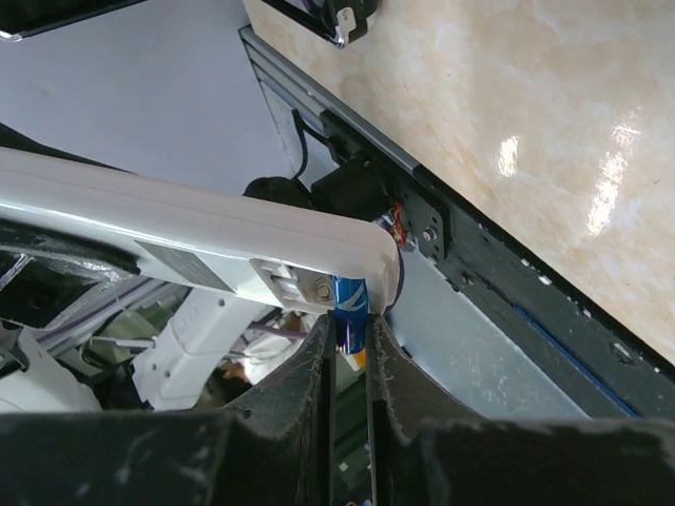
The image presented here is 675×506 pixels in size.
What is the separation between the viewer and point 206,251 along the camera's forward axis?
116 mm

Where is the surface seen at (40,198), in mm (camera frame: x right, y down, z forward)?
(-77, -14, 122)

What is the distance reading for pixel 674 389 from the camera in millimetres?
249

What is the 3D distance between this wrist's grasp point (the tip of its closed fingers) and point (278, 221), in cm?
5.0

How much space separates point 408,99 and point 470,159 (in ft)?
0.218

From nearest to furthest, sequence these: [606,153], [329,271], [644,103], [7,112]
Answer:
[329,271] < [644,103] < [606,153] < [7,112]

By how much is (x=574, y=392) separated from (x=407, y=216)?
209 mm

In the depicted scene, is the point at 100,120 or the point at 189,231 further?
the point at 100,120

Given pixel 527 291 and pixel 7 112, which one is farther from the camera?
pixel 7 112

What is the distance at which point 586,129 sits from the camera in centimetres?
20.3

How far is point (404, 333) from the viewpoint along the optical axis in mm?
787

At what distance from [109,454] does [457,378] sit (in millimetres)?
670

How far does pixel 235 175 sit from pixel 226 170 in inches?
0.82

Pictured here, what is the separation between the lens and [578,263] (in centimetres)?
26.6

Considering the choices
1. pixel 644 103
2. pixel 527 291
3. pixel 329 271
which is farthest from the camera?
pixel 527 291

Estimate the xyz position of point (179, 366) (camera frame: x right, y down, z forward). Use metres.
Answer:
(-0.150, 0.108, 0.444)

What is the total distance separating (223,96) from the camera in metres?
0.649

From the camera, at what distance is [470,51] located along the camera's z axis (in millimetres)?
241

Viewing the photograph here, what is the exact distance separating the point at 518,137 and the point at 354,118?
8.84 inches

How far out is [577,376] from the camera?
1.083ft

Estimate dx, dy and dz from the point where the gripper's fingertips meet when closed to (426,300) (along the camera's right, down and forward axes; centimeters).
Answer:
(10.6, 3.8, 41.3)

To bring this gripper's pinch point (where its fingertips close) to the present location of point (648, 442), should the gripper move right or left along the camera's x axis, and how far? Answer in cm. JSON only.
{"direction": "right", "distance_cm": 1.7}

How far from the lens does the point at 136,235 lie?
120 mm

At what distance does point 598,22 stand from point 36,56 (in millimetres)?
558

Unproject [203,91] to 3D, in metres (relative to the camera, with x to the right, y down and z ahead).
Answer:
(-0.181, -0.219, 0.630)

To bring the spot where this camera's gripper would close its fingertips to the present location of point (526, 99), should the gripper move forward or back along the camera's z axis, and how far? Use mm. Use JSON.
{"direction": "forward", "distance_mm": 77}

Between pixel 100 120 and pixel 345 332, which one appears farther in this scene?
pixel 100 120
